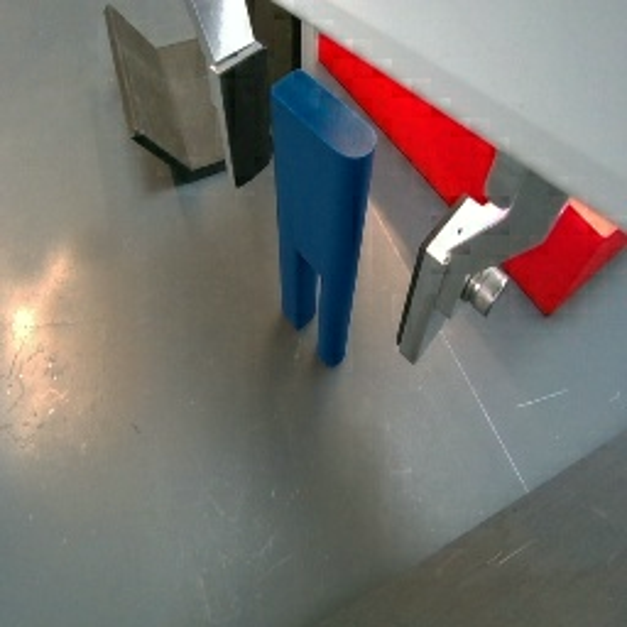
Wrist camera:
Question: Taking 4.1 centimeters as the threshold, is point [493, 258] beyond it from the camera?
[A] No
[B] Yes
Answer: [B]

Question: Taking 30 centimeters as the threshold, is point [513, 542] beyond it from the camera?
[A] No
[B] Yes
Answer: [A]

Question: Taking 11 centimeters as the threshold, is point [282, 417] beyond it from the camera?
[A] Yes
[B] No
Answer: [A]

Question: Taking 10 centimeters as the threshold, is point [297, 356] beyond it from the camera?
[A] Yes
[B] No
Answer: [A]

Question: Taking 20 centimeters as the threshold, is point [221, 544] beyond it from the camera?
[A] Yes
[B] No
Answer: [B]

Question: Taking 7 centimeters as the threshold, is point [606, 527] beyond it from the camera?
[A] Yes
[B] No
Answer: [A]

